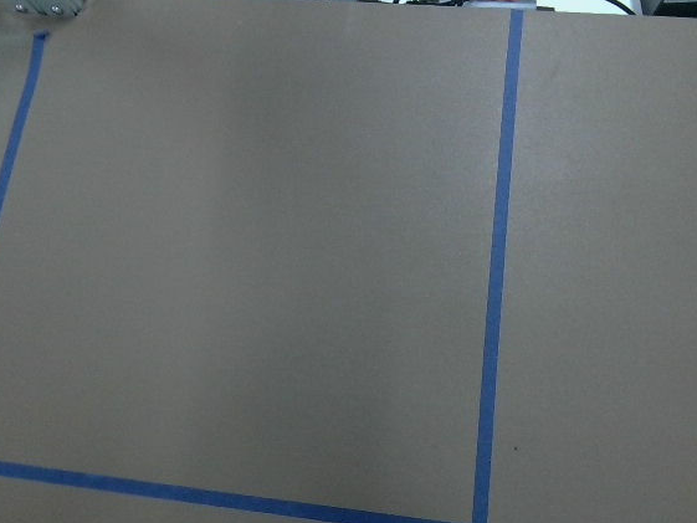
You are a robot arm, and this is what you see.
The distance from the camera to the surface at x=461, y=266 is 16.5 inches.
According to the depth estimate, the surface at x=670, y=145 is 16.8 inches from the camera.
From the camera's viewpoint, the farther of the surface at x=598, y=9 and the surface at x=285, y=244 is the surface at x=598, y=9.
